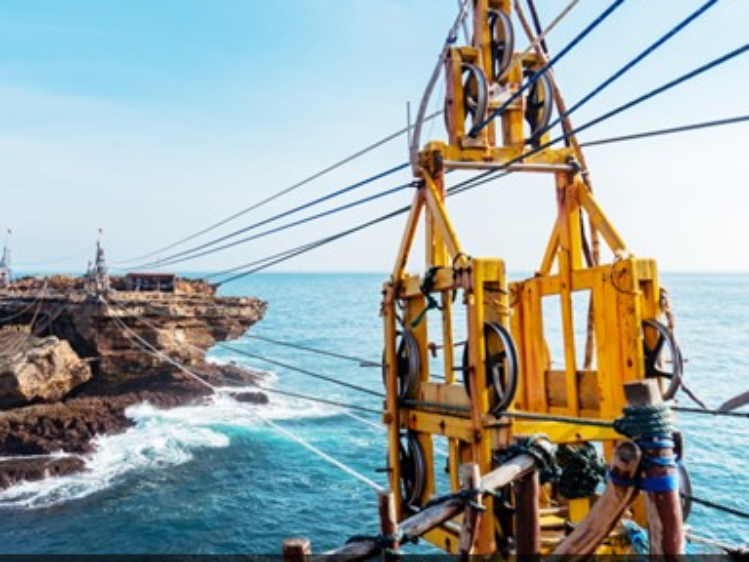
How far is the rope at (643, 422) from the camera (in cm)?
368.0
